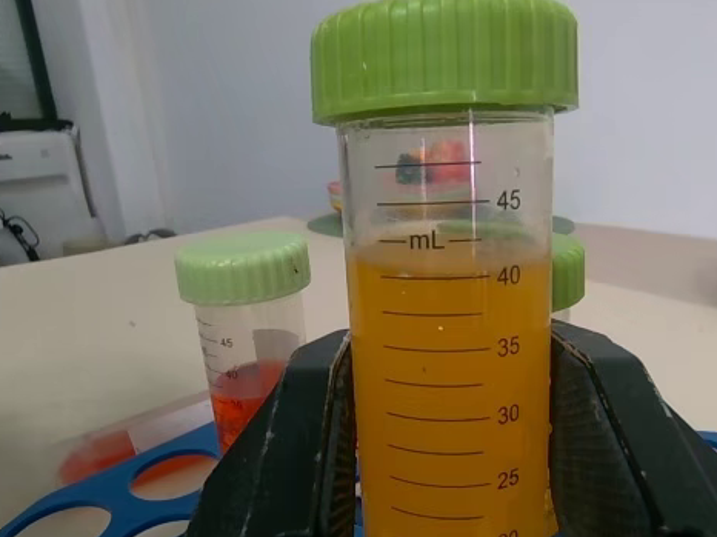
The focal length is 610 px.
- Depth to point (416, 57), please. I need it in cm.
- 7.0 centimeters.
- Depth to the yellow tube located at (433, 402), please. I need it in cm.
- 7.8 centimeters.
- Depth to point (451, 502), please. I need it in cm.
- 8.0 centimeters.
- Depth to point (337, 111), please. I need it in cm.
- 7.6 centimeters.
- Depth to point (645, 473), please. I need it in cm.
- 5.7 centimeters.
